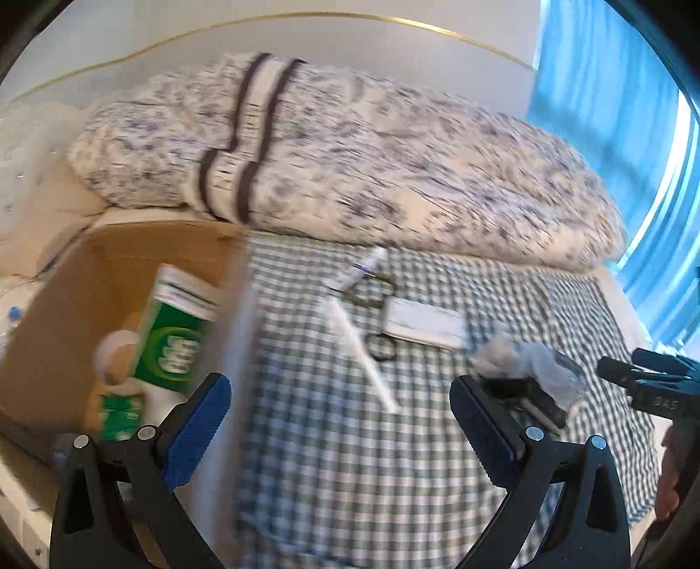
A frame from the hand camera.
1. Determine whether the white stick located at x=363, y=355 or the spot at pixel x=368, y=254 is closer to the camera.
Closer: the white stick located at x=363, y=355
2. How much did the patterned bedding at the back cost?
Can't tell from the photo.
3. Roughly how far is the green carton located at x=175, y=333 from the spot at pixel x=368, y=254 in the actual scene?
Roughly 31 cm in a straight line.
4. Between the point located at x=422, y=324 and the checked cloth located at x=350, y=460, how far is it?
About 18 cm, straight-line.
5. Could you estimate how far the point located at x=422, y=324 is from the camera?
32 cm.
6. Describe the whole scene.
A checked cloth is spread over what looks like a bed, with a long white stick, a white rectangular object and other small items scattered on it. An open cardboard box holding green and white items stands on the left, and rolled-up floral bedding lies along the back. Black gripper jaws with blue pads reach in from the bottom, and a bright blue curtain hangs at the upper right.
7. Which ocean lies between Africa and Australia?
The Indian Ocean lies between Africa and Australia.
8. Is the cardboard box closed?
No, the box is open at the top.
